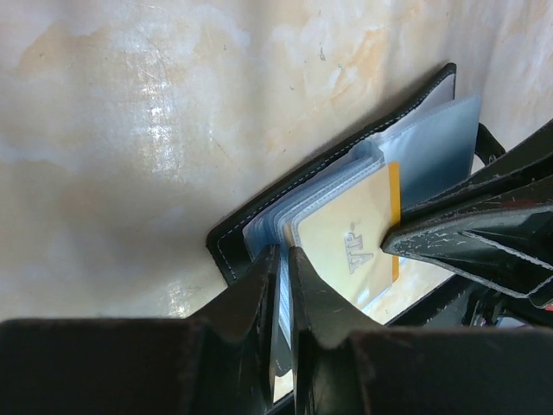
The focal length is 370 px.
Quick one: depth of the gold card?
About 160 mm
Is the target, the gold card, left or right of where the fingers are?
Right
